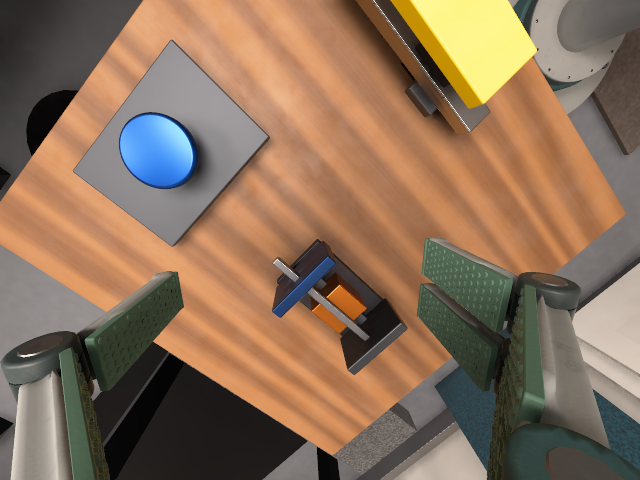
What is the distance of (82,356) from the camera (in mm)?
100

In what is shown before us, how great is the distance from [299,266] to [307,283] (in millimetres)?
50

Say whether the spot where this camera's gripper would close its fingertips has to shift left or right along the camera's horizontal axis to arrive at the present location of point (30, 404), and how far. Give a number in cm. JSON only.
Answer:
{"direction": "left", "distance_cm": 7.9}

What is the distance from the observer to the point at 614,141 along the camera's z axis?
3.466ft

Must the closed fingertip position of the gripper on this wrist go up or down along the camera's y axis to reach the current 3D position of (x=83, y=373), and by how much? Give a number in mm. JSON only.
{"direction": "down", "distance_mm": 21}

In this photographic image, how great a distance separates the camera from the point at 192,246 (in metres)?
0.322

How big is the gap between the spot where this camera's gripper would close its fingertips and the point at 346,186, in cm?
17.9

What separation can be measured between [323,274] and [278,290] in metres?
0.076

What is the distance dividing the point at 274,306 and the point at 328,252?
85 mm

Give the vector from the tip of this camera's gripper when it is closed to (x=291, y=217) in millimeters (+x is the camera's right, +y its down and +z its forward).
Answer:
(-26, -59, 149)

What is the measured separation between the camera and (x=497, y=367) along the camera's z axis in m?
0.122

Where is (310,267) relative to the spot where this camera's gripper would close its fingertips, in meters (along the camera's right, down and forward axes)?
(0.000, 0.001, 0.107)

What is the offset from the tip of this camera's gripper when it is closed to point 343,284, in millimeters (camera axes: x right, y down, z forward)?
(39, 25, 138)

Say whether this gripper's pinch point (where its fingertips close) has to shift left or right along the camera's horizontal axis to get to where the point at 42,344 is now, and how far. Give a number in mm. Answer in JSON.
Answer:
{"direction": "left", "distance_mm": 94}

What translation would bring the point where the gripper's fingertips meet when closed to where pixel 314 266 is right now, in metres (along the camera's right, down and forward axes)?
(0.004, -0.001, 0.099)

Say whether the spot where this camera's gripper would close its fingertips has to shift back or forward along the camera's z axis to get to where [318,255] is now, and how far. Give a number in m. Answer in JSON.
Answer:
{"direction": "forward", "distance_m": 0.115}

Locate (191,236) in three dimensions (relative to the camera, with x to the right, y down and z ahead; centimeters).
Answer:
(-16.3, -0.4, 31.8)

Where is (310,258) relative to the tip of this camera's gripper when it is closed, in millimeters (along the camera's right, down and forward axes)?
(-1, -8, 131)

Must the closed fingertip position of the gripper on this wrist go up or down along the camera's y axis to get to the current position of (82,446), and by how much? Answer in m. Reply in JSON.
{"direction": "down", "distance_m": 0.019}

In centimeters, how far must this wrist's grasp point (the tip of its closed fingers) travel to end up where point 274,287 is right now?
18.5
